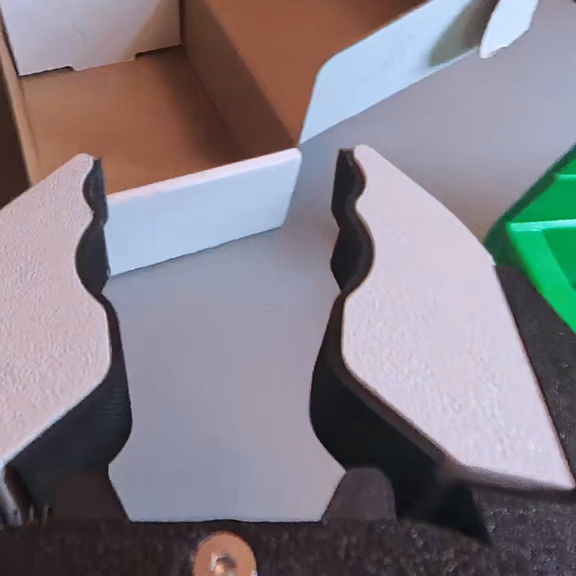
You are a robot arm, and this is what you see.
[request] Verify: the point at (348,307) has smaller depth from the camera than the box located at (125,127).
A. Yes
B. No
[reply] A
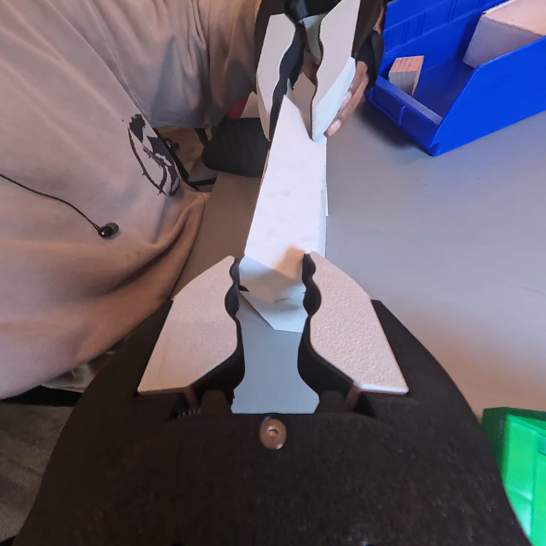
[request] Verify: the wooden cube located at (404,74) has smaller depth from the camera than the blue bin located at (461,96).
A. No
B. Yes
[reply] A
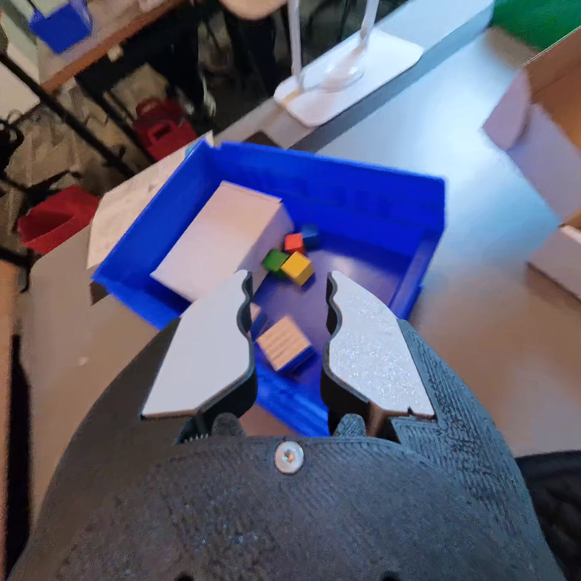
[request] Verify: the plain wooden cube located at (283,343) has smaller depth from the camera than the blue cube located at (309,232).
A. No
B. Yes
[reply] B
